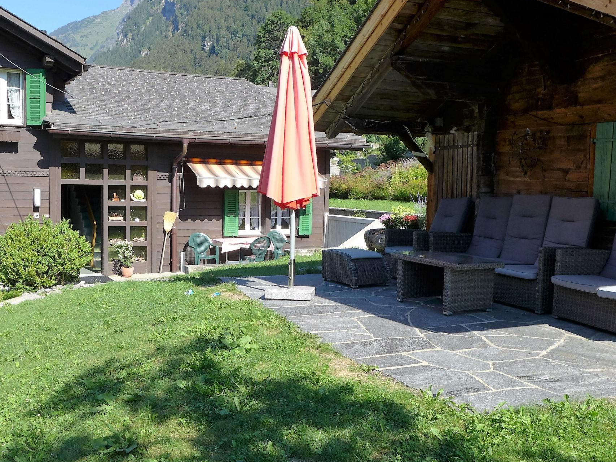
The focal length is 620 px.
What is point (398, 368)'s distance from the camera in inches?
168

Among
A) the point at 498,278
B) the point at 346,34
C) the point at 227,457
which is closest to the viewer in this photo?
the point at 227,457

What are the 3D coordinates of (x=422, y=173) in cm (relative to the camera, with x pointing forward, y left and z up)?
(2539, -464, 232)

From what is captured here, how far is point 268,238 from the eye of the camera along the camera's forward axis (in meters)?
14.0

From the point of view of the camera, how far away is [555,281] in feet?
18.6

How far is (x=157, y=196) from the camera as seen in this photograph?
46.3ft

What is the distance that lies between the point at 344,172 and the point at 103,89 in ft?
67.0

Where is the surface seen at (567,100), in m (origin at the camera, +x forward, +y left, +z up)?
(7.15, -2.95, 1.48)

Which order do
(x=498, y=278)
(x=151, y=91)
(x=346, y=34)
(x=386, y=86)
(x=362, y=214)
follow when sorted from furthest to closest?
(x=346, y=34) → (x=362, y=214) → (x=151, y=91) → (x=386, y=86) → (x=498, y=278)

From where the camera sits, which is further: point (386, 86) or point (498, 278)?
point (386, 86)

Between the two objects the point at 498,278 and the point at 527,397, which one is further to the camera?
the point at 498,278

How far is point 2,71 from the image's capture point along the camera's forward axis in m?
12.5

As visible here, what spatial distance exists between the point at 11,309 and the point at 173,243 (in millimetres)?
6472

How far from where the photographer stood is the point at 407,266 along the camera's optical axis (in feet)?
21.4

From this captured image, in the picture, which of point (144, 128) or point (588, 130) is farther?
point (144, 128)

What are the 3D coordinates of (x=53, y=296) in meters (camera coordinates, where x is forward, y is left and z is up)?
(8.42, 3.47, -0.89)

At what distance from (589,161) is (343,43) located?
130ft

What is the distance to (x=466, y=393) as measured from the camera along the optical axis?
12.3ft

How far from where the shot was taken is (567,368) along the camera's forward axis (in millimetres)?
4281

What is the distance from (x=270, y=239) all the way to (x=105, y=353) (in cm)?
940

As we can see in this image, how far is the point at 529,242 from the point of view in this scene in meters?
6.90

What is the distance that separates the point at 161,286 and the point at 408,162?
73.0 ft

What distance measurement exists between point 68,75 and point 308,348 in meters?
11.0
